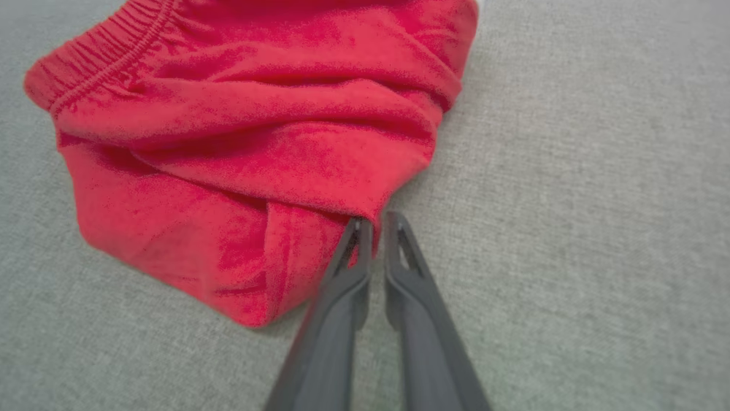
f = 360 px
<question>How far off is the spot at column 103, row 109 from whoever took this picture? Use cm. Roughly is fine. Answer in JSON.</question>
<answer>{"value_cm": 12}</answer>
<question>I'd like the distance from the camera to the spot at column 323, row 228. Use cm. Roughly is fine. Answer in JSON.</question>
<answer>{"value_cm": 11}</answer>
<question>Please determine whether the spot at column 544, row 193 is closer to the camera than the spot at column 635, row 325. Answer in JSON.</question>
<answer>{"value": false}</answer>
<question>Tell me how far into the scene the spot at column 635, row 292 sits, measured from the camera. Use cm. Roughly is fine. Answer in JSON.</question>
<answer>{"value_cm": 10}</answer>
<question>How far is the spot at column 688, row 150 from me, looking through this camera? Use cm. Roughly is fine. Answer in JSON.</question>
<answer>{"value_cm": 13}</answer>
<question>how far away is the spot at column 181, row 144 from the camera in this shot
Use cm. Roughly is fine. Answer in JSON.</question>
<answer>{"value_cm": 12}</answer>
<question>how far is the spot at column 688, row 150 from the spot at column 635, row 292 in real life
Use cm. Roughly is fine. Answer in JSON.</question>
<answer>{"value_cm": 7}</answer>
